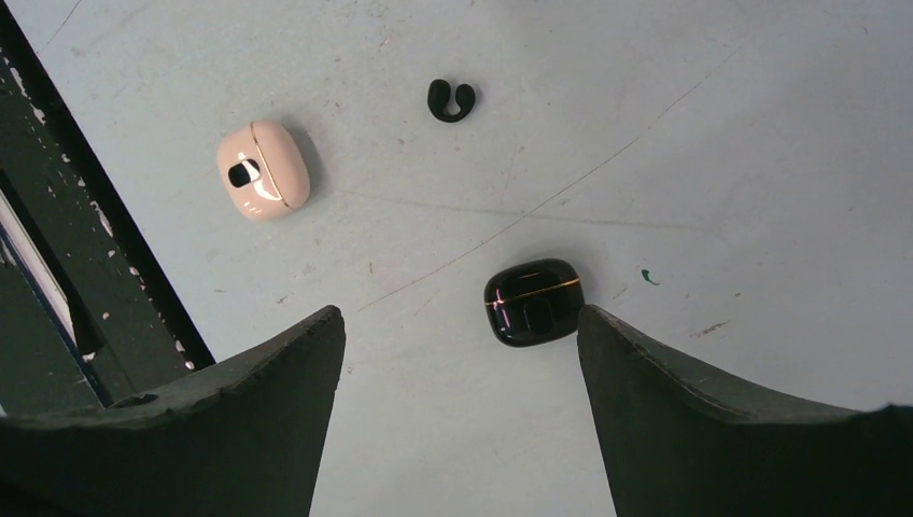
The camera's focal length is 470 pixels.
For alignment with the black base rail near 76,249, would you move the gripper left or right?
left
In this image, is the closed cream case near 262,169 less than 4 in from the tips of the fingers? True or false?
false
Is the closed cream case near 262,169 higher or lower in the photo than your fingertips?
higher
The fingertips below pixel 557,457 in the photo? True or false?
false
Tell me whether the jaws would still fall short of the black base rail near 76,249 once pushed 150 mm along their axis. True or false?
false
